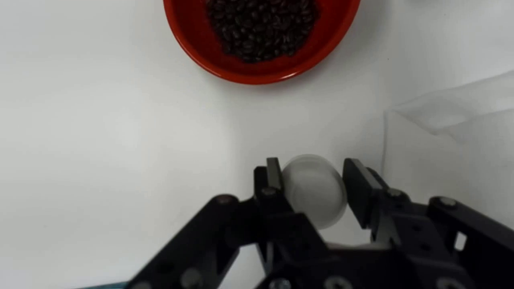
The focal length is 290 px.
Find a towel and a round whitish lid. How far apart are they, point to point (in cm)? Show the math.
Towel: at (446, 160), depth ~ 23.4 cm
Round whitish lid: at (315, 193), depth ~ 15.5 cm
Gap across the image ~ 12.0 cm
Depth gap = 23.4 - 15.5 = 7.9 cm
Distance = sqrt(gap across the image**2 + depth gap**2) = sqrt(12.0**2 + 7.9**2) = 14.4 cm
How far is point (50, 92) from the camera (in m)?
0.33
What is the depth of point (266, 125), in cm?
29.9
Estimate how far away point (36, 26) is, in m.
0.33
